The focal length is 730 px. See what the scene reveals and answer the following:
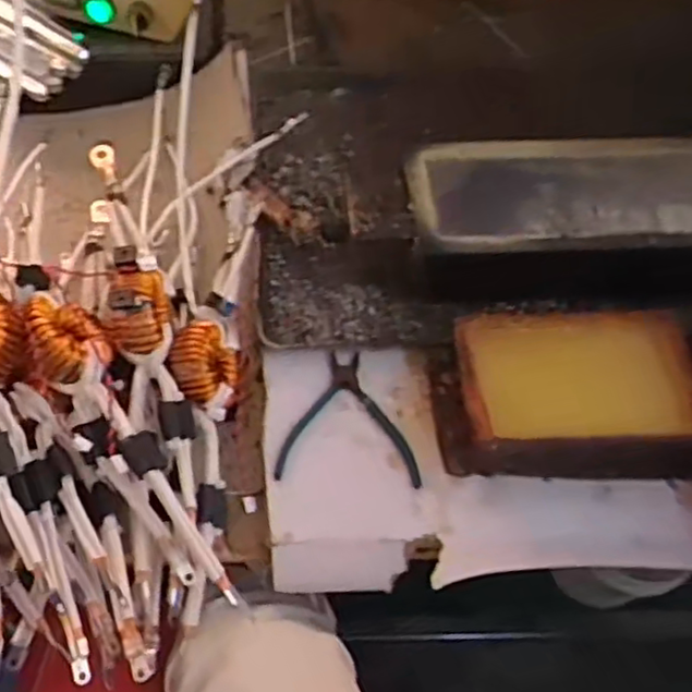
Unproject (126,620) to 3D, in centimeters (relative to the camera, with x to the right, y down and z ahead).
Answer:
(-15.6, 19.6, 49.0)

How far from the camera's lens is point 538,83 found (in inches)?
51.83

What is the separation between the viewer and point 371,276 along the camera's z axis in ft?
2.475

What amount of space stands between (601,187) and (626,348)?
221 mm

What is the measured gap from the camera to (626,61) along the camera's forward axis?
1.128 meters

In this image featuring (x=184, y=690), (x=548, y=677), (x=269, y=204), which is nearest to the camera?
(x=184, y=690)

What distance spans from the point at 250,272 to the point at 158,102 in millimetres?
252

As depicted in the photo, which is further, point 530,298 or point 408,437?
point 530,298

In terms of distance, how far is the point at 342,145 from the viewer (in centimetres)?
87.8

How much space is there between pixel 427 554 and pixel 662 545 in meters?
0.208

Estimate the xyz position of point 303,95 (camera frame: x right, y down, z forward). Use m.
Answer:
(-0.055, -0.298, 0.915)

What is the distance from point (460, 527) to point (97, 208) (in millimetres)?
473

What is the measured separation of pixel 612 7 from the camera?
1162mm

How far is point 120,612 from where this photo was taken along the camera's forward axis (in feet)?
1.608

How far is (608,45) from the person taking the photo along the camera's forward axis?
3.838ft

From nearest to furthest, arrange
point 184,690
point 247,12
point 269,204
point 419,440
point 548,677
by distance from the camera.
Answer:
point 184,690 → point 419,440 → point 269,204 → point 247,12 → point 548,677

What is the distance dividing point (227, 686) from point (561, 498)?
33.5cm

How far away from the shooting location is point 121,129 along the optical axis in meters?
0.845

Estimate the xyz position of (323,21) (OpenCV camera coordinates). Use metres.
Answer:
(-0.034, -0.414, 0.993)

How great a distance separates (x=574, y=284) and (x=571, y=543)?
0.833 ft

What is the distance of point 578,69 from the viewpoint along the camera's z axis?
1.222m

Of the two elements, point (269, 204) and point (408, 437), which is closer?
point (408, 437)

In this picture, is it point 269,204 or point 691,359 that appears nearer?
point 691,359
